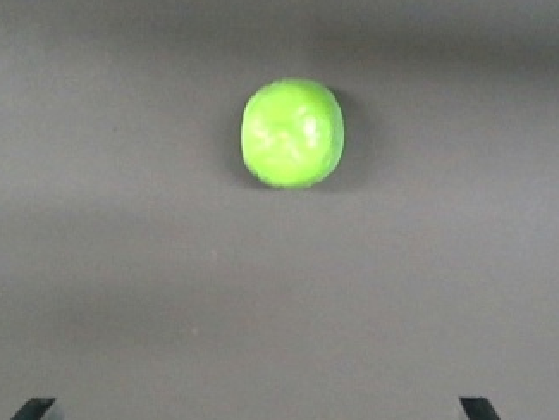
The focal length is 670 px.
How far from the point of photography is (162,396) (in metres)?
0.522

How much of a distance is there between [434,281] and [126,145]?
0.251 m

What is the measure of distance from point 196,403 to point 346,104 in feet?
0.842

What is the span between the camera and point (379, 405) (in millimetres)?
519

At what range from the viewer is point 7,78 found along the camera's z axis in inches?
19.12

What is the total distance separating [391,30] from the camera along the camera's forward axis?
1.555 feet

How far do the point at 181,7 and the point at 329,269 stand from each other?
22.0 cm

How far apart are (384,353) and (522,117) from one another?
204 mm

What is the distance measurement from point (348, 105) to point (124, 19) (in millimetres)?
173

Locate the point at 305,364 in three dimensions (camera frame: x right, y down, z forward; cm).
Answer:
(2.0, 11.8, 51.5)

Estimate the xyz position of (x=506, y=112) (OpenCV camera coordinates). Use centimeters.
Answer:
(16.6, -7.1, 48.1)

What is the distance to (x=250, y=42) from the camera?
0.478 metres

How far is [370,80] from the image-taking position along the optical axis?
48.0 cm

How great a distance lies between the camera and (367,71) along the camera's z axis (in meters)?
0.479

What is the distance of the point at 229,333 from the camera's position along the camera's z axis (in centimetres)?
51.3

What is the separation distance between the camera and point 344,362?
0.514 meters

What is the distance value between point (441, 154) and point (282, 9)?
156 mm

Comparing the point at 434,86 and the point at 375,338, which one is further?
the point at 375,338

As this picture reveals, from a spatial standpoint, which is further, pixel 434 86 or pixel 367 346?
pixel 367 346

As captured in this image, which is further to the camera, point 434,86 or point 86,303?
point 86,303

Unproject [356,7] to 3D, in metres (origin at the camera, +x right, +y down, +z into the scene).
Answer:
(0.056, -0.145, 0.472)
